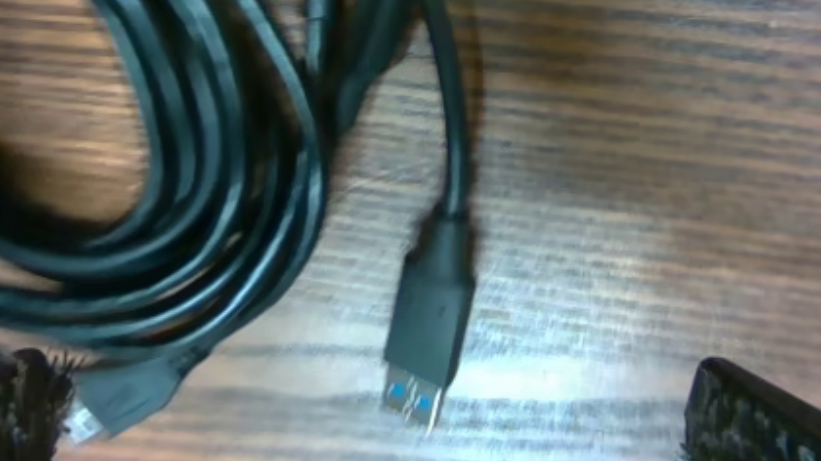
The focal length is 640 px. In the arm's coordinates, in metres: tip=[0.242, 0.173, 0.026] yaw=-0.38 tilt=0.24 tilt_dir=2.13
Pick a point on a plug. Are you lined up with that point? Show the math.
Plug: at (438, 274)
Where the gripper would land: (409, 302)
Offset right in the image: about 0.005 m
Offset up in the image: about 0.006 m
Image right, in the arm's axes = (cos(yaw), sin(yaw)) = (cos(-0.38), sin(-0.38)) = (0.929, -0.371)
Image up, in the arm's axes = (-sin(yaw), cos(yaw)) = (0.371, 0.929)
Move = offset right * image right + offset up * image up = 0.005 * (0.929, -0.371) + 0.006 * (0.371, 0.929) = (0.007, 0.004) m
Target = tip + move = (0.242, 0.173) + (0.007, 0.004) = (0.249, 0.177) m
Distance to move = sqrt(0.007^2 + 0.004^2) = 0.008 m
Lined up (within 0.02 m)? 0.008 < 0.02, so yes
